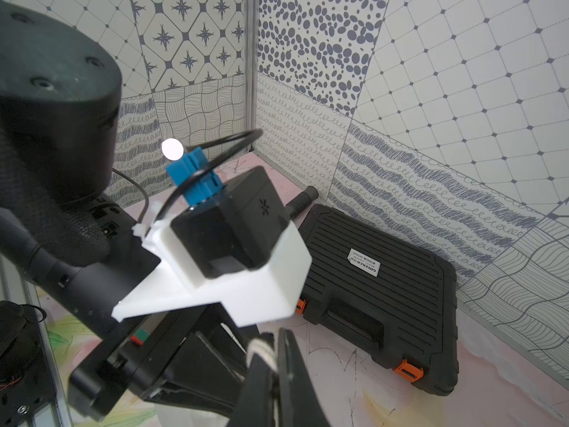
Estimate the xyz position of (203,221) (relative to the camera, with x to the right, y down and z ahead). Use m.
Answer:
(-0.027, 0.002, 0.077)

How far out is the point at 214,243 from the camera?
7.9 centimetres

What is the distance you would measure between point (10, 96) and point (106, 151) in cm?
3.7

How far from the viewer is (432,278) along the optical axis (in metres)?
0.552

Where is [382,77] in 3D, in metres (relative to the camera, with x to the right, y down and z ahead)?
(0.215, -0.280, 0.531)

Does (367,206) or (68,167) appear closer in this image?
(68,167)

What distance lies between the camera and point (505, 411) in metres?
0.473

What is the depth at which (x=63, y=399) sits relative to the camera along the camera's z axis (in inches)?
15.26

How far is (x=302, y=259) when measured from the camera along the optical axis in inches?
3.87

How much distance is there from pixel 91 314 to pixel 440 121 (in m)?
0.600

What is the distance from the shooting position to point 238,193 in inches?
2.92

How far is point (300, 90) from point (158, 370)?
0.725m

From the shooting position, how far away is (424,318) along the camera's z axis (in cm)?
48.9

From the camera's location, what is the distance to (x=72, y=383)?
0.298ft

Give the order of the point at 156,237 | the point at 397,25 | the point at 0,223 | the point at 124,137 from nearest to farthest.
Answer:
the point at 156,237 < the point at 0,223 < the point at 397,25 < the point at 124,137

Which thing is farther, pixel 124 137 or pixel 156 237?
pixel 124 137

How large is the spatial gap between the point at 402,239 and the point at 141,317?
684mm

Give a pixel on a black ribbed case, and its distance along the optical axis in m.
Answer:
(378, 277), 0.538 m
